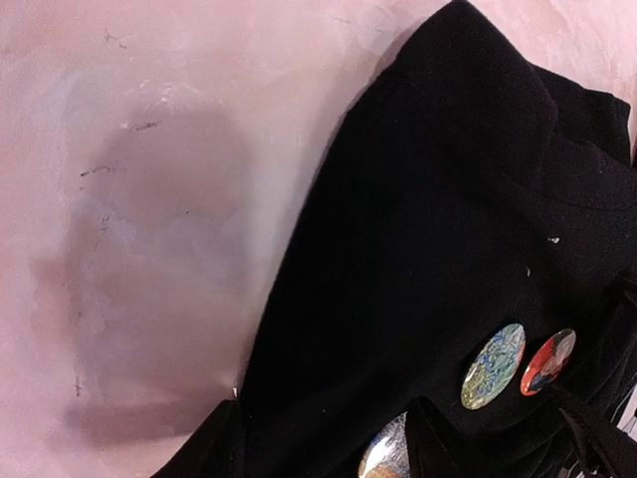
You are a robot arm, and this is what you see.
Compared with the yellow brooch seen at (383, 456), is the spot at pixel (158, 318) closer to the camera? Write 1 for yes and 0 for no.

1

Compared with the spot at pixel (54, 151), is the spot at pixel (414, 383) closer to the camera? Write 1 for yes and 0 for no.

0

How far from the camera would you say the spot at pixel (168, 115) is? Answer in millimeters. Roughly is fine. Leave out the unit.

73

The spot at pixel (359, 55) — depth? Answer in millimeters. Roughly is fine. Leave out the unit.

87

